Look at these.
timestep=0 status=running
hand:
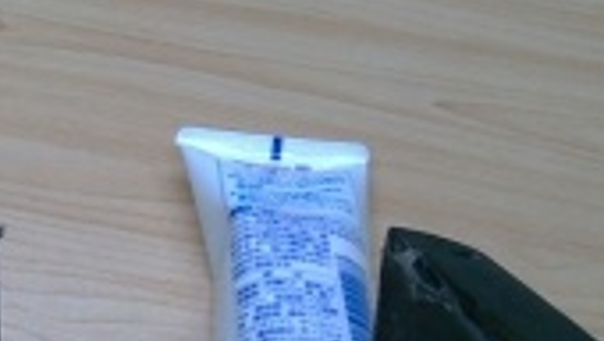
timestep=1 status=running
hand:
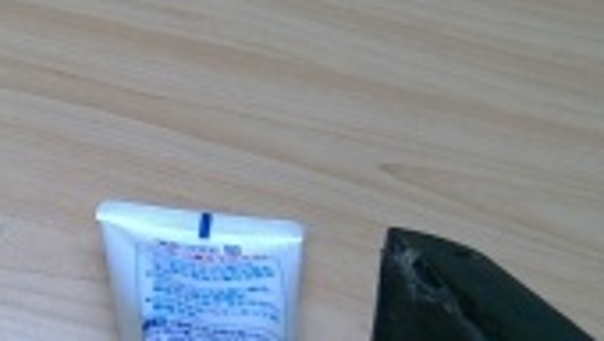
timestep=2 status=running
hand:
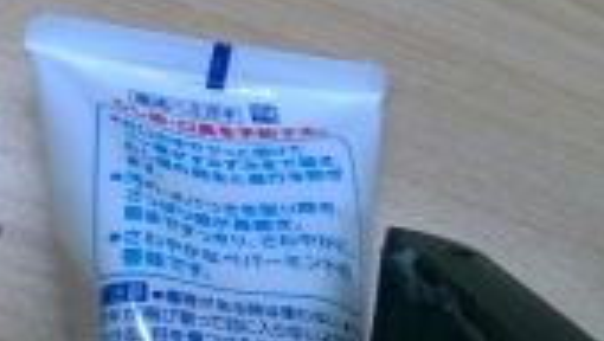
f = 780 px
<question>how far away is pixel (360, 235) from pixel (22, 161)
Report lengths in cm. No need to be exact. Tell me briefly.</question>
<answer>Roughly 6 centimeters.</answer>
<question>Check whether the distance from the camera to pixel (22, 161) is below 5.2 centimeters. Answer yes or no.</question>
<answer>no</answer>
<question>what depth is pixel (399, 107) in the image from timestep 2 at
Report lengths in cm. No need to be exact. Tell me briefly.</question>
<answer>15 centimeters from the camera.</answer>
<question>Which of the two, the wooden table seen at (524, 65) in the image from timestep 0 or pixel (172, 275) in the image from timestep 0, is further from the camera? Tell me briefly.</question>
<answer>I'd go with the wooden table seen at (524, 65) in the image from timestep 0.</answer>
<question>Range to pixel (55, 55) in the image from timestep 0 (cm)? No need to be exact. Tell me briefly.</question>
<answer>It's 30 centimeters away.</answer>
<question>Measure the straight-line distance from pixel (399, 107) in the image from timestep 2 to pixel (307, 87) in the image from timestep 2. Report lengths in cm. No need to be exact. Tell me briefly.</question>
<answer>It comes to 4 centimeters.</answer>
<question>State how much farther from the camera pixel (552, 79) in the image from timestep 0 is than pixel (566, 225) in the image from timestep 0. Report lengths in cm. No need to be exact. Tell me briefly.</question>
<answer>Just about 5 centimeters.</answer>
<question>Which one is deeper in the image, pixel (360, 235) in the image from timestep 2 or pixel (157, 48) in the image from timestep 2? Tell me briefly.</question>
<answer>pixel (157, 48) in the image from timestep 2</answer>
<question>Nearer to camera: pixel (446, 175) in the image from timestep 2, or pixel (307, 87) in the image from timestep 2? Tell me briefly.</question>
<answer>Pixel (307, 87) in the image from timestep 2 is closer.</answer>
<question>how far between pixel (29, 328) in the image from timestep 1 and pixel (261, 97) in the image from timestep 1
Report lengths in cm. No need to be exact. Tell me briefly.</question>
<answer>12 centimeters</answer>
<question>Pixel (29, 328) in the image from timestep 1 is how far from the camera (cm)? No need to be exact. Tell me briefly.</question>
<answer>The depth is 21 centimeters.</answer>
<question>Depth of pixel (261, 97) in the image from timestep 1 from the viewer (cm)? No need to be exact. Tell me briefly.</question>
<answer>The depth is 28 centimeters.</answer>
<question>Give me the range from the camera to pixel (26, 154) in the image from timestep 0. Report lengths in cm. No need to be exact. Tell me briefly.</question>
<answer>Pixel (26, 154) in the image from timestep 0 sits about 26 centimeters away.</answer>
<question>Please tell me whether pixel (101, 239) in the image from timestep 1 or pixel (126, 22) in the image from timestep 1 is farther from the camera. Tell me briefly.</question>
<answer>Pixel (126, 22) in the image from timestep 1.</answer>
